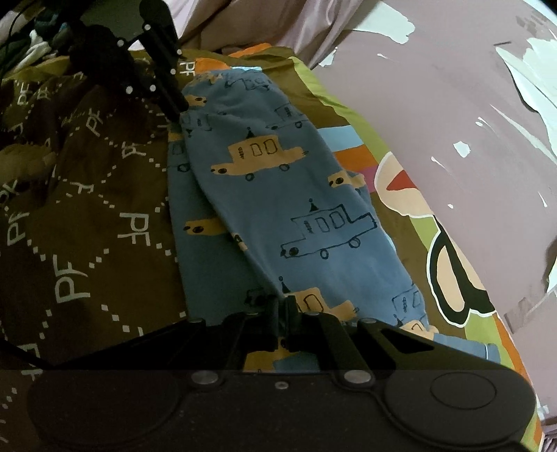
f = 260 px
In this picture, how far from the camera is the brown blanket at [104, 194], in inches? The depth is 7.3 inches.
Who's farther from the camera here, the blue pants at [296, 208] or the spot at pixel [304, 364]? Probably the blue pants at [296, 208].
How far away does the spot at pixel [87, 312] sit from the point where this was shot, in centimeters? Estimated at 12.1 centimeters.
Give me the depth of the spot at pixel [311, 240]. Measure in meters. I'd say 0.204 meters.
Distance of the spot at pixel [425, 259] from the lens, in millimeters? About 288 millimeters from the camera.
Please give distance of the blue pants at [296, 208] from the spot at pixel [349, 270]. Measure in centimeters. Approximately 6.7 centimeters.
